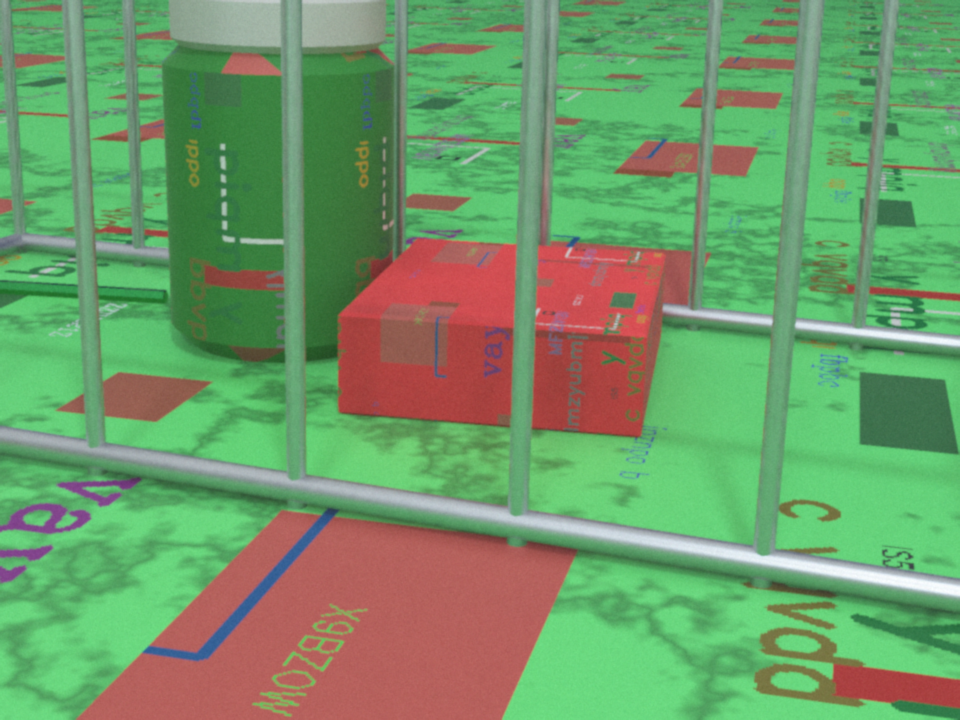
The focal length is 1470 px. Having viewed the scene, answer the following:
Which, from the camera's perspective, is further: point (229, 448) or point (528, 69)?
point (229, 448)

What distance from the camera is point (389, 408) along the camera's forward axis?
0.365 m

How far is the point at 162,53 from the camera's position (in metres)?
1.252

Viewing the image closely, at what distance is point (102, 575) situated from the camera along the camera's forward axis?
0.907 ft

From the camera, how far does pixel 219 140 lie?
0.387 meters

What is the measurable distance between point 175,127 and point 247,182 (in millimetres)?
27

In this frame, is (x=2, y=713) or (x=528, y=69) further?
(x=528, y=69)

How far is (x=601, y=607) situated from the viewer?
269 millimetres

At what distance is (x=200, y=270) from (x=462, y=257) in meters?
0.074

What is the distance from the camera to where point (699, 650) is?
0.833 ft

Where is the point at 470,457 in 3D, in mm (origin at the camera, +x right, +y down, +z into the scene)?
(-2, 23, 341)

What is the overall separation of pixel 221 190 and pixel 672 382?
132 mm

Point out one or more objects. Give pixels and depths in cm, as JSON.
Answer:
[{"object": "box", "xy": [463, 332], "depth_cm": 35.6}]

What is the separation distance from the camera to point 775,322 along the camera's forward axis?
0.264 metres

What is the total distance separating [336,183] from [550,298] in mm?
66

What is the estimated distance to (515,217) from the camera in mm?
613

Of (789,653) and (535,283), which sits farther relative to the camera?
(535,283)

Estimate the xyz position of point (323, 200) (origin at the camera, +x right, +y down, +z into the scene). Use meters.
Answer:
(-0.042, -0.043, 0.393)
